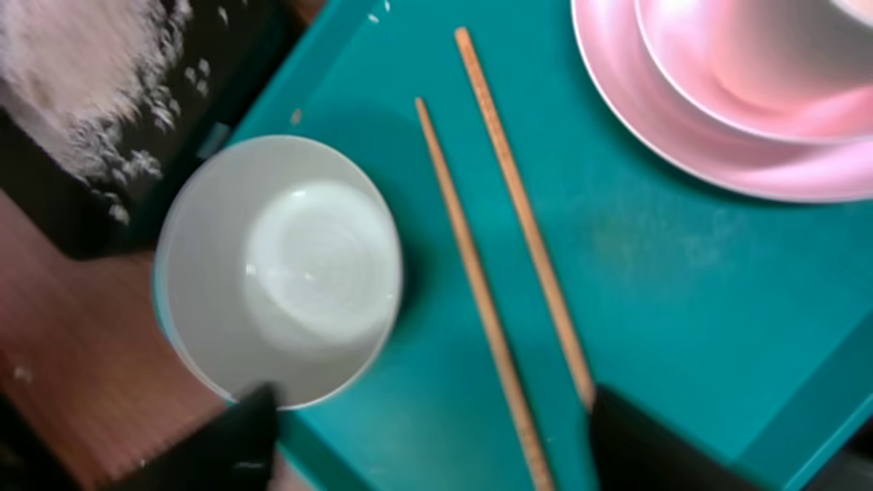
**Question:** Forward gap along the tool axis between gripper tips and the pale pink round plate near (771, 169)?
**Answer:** ~0.111 metres

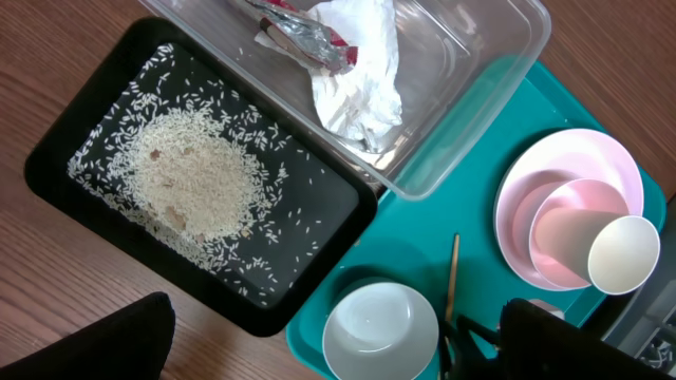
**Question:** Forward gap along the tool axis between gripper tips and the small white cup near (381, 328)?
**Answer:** ~0.210 metres

